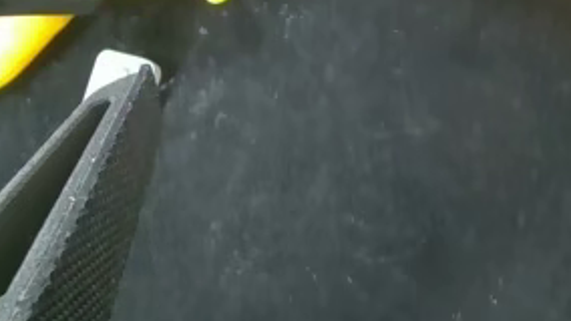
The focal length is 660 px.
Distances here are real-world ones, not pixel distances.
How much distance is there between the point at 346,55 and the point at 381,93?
1.07 inches

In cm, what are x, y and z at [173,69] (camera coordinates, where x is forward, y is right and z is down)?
(36.1, -5.9, -5.0)

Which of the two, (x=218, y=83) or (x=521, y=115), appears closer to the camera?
(x=521, y=115)

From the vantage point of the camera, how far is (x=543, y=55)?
275 millimetres

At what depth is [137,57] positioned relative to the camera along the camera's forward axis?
369mm

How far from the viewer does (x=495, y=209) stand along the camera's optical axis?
274 millimetres

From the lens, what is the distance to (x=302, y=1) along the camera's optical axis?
0.33 metres

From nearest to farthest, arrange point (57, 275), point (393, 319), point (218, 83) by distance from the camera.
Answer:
point (57, 275) → point (393, 319) → point (218, 83)

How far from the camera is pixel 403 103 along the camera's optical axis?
30.0cm

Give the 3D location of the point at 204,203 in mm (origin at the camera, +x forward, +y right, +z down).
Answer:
(339, -40, 22)

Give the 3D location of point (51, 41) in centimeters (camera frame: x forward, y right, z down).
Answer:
(40.2, -13.9, -7.2)

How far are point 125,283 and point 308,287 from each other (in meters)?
0.10

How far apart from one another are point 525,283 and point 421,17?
0.13m

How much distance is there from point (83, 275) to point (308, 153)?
0.740 ft

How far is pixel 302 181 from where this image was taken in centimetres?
31.7

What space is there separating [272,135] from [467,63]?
102 mm

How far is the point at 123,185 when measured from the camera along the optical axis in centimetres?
11.3

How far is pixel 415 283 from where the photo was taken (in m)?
0.28

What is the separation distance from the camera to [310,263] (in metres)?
0.31

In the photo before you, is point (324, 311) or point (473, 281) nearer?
point (473, 281)

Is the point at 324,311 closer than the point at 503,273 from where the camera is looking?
No

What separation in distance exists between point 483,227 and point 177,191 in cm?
15.8

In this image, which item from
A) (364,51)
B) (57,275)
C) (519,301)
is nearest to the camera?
(57,275)
